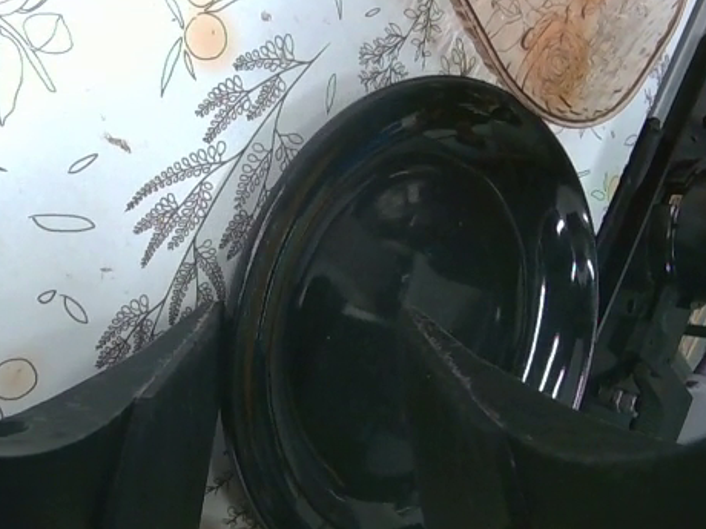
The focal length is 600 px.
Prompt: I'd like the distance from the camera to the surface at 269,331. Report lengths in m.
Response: 0.143 m

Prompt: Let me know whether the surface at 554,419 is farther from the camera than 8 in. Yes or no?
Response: no

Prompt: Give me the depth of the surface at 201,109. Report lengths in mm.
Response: 142 mm

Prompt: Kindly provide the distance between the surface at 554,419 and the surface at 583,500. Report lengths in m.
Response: 0.031 m

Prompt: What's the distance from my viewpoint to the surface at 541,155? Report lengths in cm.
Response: 19.2 cm

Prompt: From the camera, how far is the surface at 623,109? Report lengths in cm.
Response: 25.8 cm

